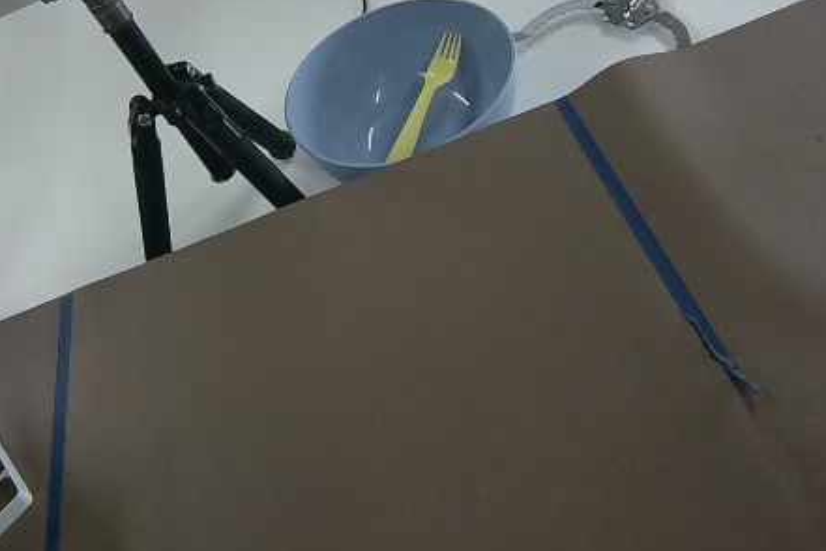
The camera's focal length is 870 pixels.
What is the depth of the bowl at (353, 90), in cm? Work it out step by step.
Physical size ≈ 19.3 cm
Edges: (287, 122), (512, 39)
Apparent size = √((512 − 287)² + (122 − 39)²) = 240 px
Depth = focal length × physical size ÷ apparent size = 870 × 19.3 ÷ 240 = 70.0 cm
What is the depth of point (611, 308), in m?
0.498
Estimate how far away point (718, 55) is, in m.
0.593
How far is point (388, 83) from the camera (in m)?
0.777
